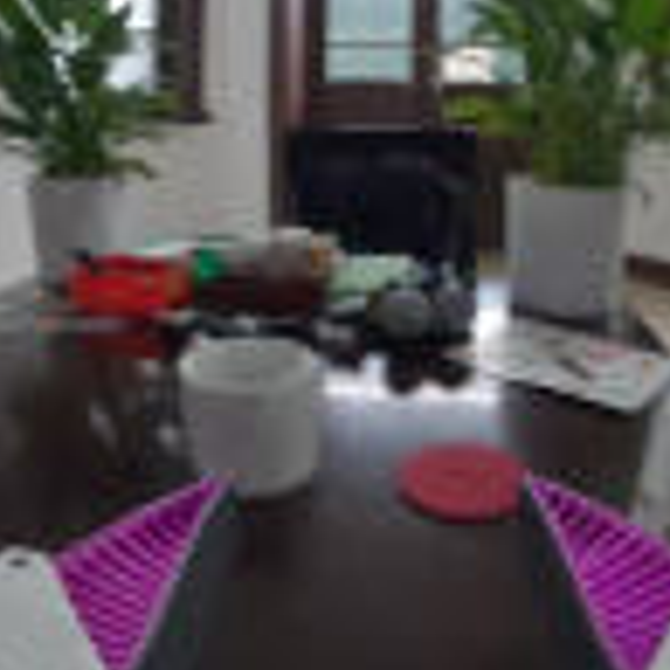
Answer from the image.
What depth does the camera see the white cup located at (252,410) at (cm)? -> about 36.4 cm
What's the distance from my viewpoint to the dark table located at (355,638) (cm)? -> about 27.1 cm
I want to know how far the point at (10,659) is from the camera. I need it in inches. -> about 2.8 in
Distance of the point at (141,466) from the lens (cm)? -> about 41.4 cm
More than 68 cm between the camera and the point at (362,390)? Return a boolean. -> false
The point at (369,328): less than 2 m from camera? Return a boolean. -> true
